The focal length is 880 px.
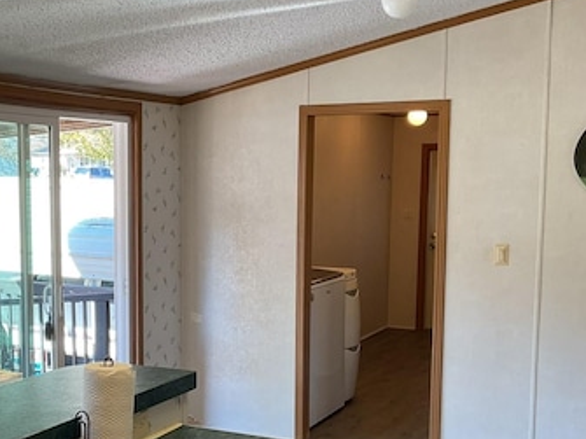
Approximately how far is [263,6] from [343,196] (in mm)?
4557

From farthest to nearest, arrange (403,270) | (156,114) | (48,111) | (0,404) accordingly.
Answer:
(403,270) → (156,114) → (48,111) → (0,404)

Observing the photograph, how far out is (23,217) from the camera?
445 cm

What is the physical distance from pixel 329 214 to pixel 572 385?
3645 millimetres

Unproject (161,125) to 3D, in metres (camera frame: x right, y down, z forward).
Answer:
(-0.82, -0.59, 5.54)

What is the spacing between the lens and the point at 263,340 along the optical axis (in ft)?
17.9

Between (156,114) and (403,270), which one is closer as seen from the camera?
(156,114)

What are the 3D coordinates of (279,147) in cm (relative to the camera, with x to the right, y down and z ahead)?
(-9, -43, 537)

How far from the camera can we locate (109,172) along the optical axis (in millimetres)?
5423

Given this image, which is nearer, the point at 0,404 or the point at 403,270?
the point at 0,404

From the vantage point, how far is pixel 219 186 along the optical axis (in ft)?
18.3

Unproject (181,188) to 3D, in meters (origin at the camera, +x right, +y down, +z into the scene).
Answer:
(-0.73, -0.20, 5.73)

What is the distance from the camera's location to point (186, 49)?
437 cm

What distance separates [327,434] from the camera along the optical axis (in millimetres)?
5518

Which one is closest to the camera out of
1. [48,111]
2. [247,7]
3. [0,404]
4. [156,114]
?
[0,404]

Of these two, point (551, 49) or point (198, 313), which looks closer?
point (551, 49)

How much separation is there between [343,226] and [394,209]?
1.51 metres

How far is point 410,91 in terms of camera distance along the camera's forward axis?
502 cm

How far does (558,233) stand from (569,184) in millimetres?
253

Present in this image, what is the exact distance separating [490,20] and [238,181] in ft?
5.60

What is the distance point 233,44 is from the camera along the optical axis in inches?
176

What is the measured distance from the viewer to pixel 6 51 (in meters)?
3.77

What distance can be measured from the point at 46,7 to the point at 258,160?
2.34m
